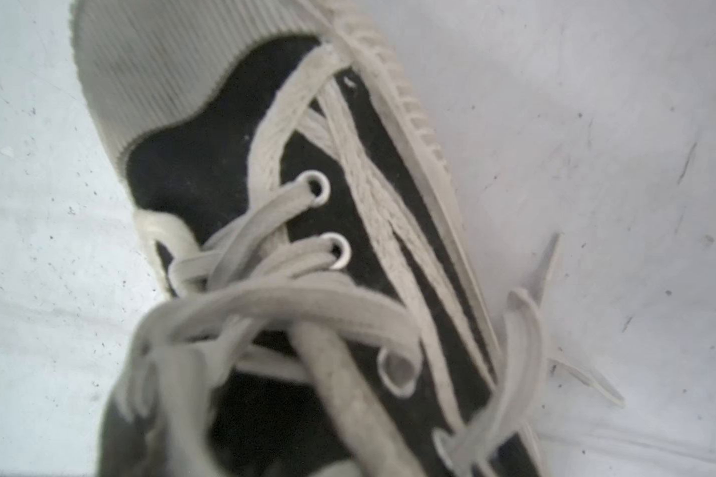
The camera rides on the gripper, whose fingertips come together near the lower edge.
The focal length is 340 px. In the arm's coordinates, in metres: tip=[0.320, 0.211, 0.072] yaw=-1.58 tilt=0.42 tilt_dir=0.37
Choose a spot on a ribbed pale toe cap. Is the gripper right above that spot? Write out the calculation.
Ribbed pale toe cap: pixel (142, 53)
Where the gripper would land: (397, 375)
Offset right in the picture ~ -0.061 m
Offset up in the picture ~ 0.101 m
Picture right, in the arm's axes = (cos(yaw), sin(yaw)) = (cos(-1.58), sin(-1.58)) = (-0.009, -1.000)
Picture up, in the arm's axes = (-sin(yaw), cos(yaw)) = (1.000, -0.009)
Move = offset right * picture right + offset up * picture up = -0.061 * (-0.009, -1.000) + 0.101 * (1.000, -0.009) = (0.102, 0.060) m
New position = tip + move = (0.320, 0.211) + (0.102, 0.060) = (0.422, 0.271) m
Distance to move = sqrt(0.102**2 + 0.060**2) = 0.118 m
Lined up (within 0.02 m)? 0.118 >= 0.02, so no
